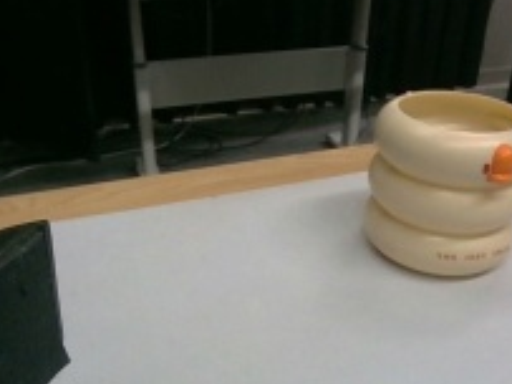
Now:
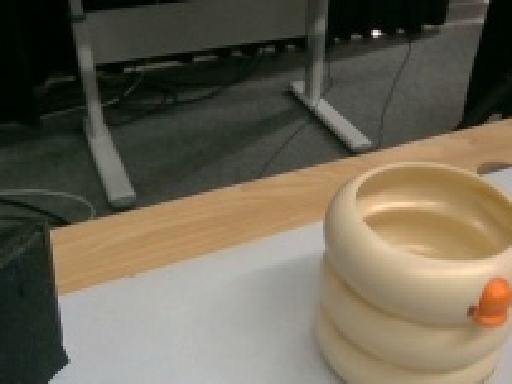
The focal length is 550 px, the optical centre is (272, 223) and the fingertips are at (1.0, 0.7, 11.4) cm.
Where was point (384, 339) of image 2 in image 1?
[419, 205]
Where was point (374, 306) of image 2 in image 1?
[412, 178]
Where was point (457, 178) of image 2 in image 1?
[479, 103]
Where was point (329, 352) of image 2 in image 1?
[375, 238]
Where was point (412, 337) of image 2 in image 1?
[441, 200]
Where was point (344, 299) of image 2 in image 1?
[388, 179]
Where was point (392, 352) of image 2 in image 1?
[425, 217]
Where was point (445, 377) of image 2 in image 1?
[469, 242]
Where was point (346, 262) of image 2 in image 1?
[390, 146]
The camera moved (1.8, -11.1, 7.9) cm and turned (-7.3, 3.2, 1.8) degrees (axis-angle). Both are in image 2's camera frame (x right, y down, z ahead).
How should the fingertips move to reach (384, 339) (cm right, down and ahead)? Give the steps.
Match in image 1: (419, 205)
Lens distortion: small
Without the rotation = (419, 205) rotated by (7.3, -3.2, -1.8) degrees = (386, 131)
Parallax in y = 131 - 339 = -208 px
Pixels from centre = 131 - 223 = -92 px
Depth = (focal length * move down - pixels from centre * move ahead) / parallax = (550 * (-11.1) - (-92) * 7.9) / (-208) = (-6105 - (-726.8)) / (-208) = -5378.2 / (-208) = 25.9 cm
Right of the camera = (x - centre x) * depth / focal length = (384 - 272) * 25.9 / 550 = 5.3 cm
Down from the camera = (y - centre y) * depth / focal length = (339 - 223) * 25.9 / 550 = 5.5 cm
Offset = (right, down, depth) - fingertips = (5.3, 5.5, 25.9) - (1.0, 0.7, 11.4) = (4.3, 4.8, 14.5) cm
Is that point where the fingertips would close? no
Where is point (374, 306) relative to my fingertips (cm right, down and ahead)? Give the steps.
Match in image 1: (412, 178)
Lens distortion: small
Without the rotation = (412, 178) rotated by (7.3, -3.2, -1.8) degrees = (379, 103)
Parallax in y = 103 - 306 = -203 px
Pixels from centre = 103 - 223 = -120 px
Depth = (focal length * move down - pixels from centre * move ahead) / parallax = (550 * (-11.1) - (-120) * 7.9) / (-203) = (-6105 - (-948)) / (-203) = -5157 / (-203) = 25.4 cm
Right of the camera = (x - centre x) * depth / focal length = (374 - 272) * 25.4 / 550 = 4.7 cm
Down from the camera = (y - centre y) * depth / focal length = (306 - 223) * 25.4 / 550 = 3.8 cm
Offset = (right, down, depth) - fingertips = (4.7, 3.8, 25.4) - (1.0, 0.7, 11.4) = (3.7, 3.1, 14.0) cm
Is that point where the fingertips would close? no
